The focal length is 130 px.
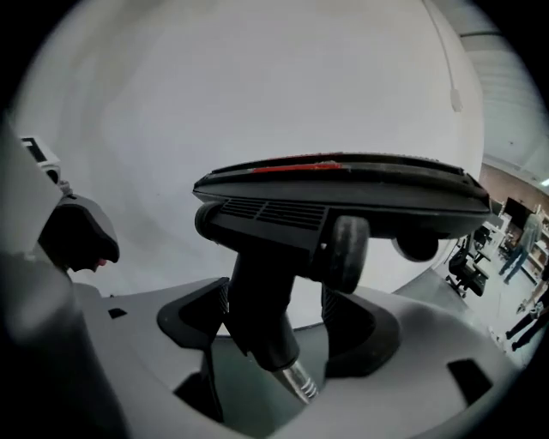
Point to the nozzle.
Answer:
(343, 184)

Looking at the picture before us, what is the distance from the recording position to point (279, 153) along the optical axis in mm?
227

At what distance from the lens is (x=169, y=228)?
24.6cm

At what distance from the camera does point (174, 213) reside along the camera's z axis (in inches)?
9.28

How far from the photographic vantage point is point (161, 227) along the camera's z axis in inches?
9.48

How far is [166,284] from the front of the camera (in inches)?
12.14

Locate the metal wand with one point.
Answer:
[300, 383]

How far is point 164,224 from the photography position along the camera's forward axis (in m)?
0.239

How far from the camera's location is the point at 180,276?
30.5 centimetres
